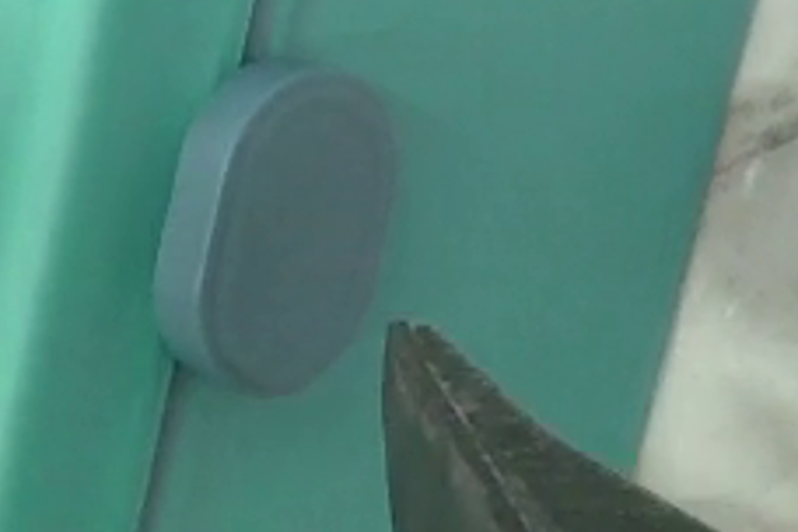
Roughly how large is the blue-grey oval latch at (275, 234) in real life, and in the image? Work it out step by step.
Real span: about 4.5 cm
Edges: (241, 387), (312, 69)
Span in the image = sqrt((312 - 241)^2 + (387 - 69)^2) = 326 px
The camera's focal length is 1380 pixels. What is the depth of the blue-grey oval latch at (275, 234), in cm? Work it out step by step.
Distance from the camera = focal length * real span / span in the image = 1380 * 4.5 / 326 = 19.0 cm
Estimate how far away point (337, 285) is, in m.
0.198
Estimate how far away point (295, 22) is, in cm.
19.6
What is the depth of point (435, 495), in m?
0.105
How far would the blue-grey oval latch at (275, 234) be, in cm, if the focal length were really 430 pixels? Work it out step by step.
Distance from the camera = focal length * real span / span in the image = 430 * 4.5 / 326 = 5.9 cm
